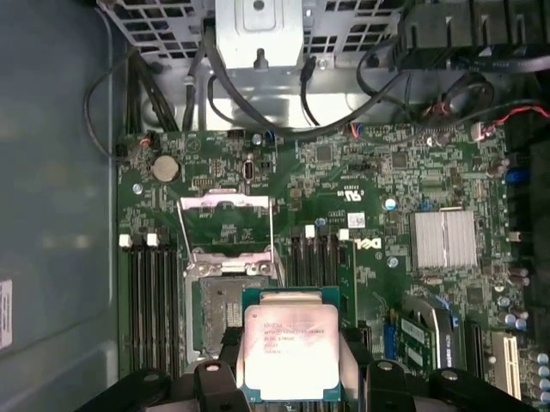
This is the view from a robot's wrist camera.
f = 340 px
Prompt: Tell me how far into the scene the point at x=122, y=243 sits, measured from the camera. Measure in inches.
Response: The point at x=122, y=243 sits about 9.6 inches away.

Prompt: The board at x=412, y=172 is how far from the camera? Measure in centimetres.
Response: Around 26.3 centimetres.

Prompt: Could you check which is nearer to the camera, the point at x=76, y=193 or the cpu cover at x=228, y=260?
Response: The point at x=76, y=193, I think.

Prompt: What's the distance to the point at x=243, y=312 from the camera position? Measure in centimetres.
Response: Around 15.8 centimetres.

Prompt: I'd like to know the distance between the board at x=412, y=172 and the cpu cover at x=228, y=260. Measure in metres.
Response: approx 0.157 metres

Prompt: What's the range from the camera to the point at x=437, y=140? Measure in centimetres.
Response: Somewhere near 26.3 centimetres.

